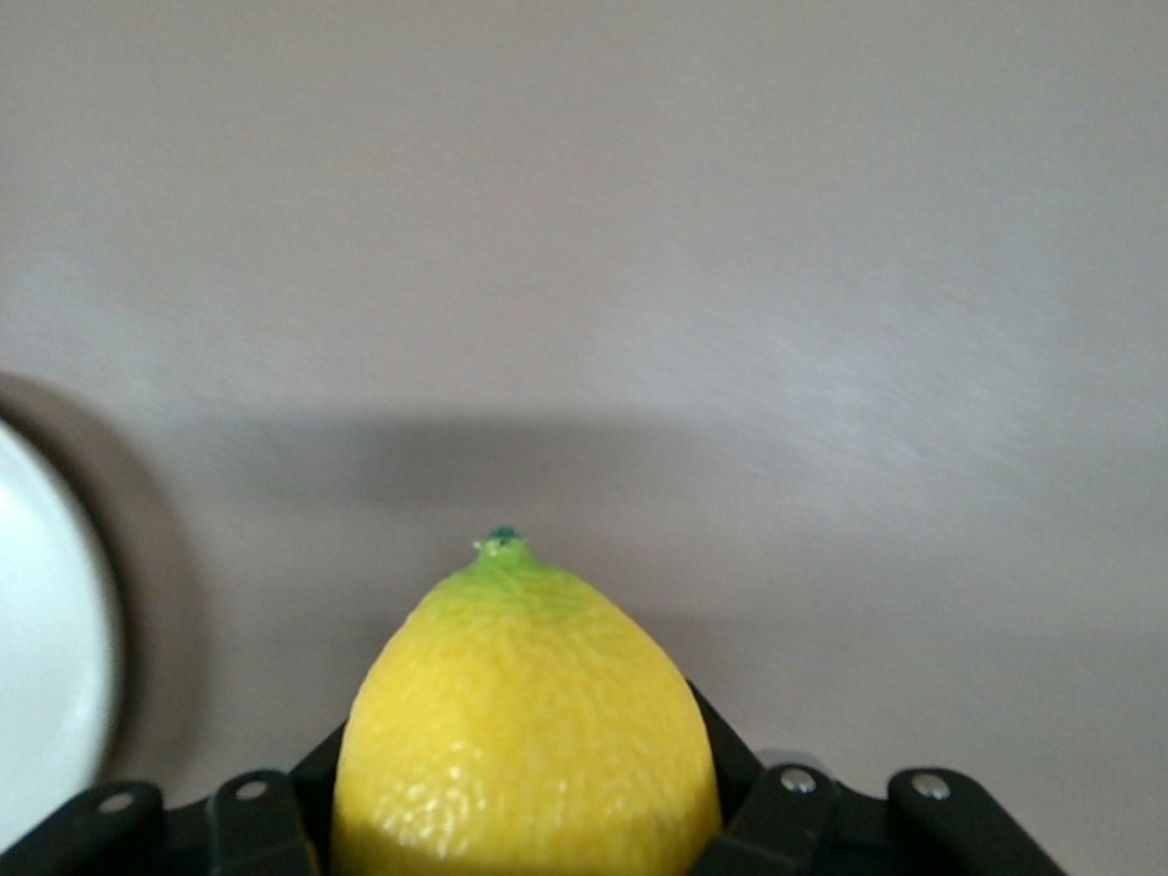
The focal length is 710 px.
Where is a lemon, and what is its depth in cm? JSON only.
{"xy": [524, 734], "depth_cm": 9.5}
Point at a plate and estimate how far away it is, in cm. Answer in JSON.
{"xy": [59, 594], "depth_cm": 23.8}
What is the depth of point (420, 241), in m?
0.234
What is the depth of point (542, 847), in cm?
8.9
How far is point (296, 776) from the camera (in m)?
0.112
